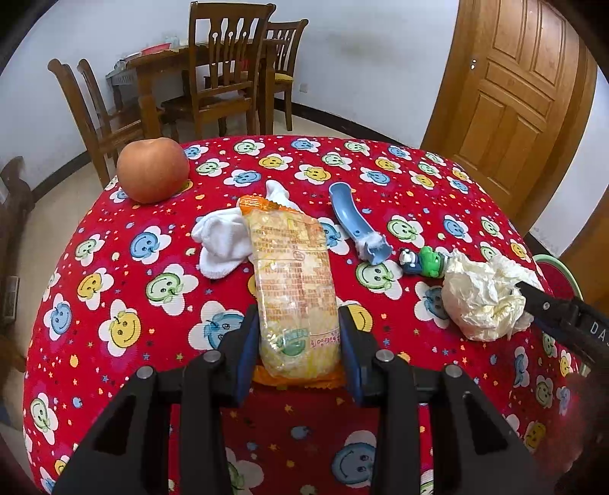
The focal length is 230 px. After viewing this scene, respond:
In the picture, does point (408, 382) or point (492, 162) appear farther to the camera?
point (492, 162)

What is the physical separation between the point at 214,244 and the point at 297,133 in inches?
69.27

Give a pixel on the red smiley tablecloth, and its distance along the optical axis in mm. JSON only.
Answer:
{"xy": [113, 304], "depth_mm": 123}

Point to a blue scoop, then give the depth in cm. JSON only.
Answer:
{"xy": [356, 225], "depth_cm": 17.9}

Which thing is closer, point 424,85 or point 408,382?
point 408,382

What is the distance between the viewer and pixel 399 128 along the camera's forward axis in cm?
140.1

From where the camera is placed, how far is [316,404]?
104mm

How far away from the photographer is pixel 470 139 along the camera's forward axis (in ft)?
3.974

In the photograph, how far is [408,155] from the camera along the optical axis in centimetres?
30.7

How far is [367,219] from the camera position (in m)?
0.197

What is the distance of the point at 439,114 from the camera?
1.101m

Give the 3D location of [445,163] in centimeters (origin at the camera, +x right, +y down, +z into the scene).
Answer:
(23.8, -14.7, 31.6)

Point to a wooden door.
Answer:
(506,91)

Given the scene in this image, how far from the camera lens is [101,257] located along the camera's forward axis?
0.481 ft

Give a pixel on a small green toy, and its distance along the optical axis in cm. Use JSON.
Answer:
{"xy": [424, 261], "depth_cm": 15.4}

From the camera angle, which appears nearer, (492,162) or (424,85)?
(424,85)

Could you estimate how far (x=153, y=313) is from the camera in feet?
0.412

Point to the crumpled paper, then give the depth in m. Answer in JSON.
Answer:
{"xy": [483, 293], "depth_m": 0.102}

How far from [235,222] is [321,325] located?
77 millimetres

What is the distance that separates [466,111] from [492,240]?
161.7cm

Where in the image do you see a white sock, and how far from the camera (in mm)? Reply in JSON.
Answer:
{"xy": [220, 243], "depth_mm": 132}

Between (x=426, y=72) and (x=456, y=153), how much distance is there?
0.647m

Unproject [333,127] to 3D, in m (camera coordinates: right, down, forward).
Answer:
(0.263, -1.045, 1.754)
